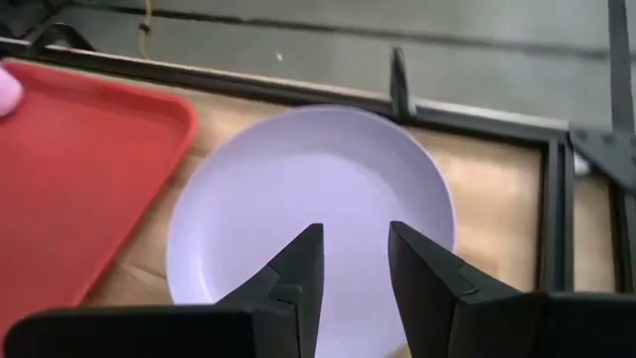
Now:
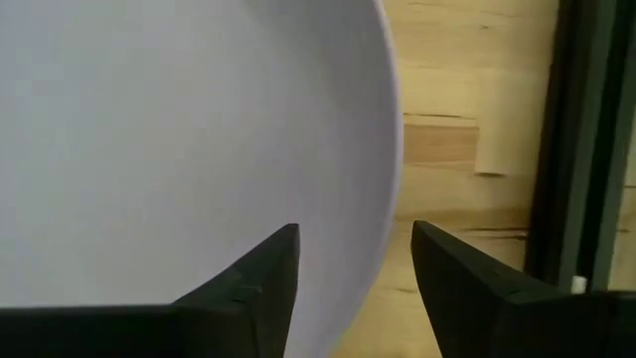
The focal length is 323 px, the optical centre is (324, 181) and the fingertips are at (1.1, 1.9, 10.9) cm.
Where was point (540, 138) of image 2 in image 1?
[532, 269]
